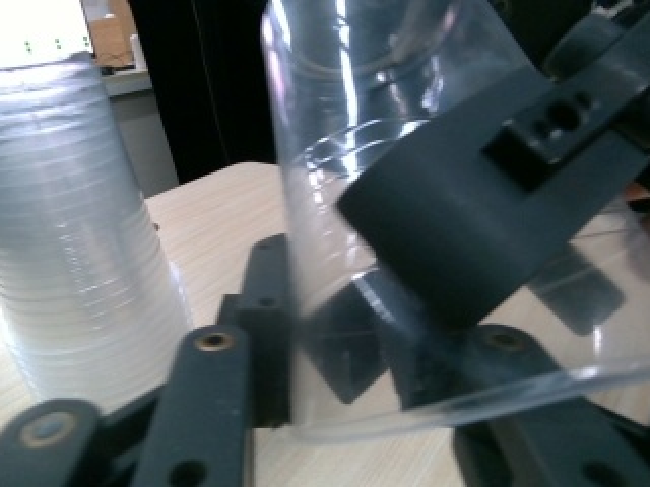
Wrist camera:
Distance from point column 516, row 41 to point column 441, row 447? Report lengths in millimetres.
Around 176 mm
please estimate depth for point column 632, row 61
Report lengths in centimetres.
Around 6.8 cm
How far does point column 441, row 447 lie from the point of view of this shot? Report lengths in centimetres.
Around 21.2 cm
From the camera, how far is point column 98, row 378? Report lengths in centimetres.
Around 15.4 cm
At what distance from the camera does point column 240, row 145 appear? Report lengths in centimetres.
Around 128.7 cm
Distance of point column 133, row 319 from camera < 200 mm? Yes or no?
Yes
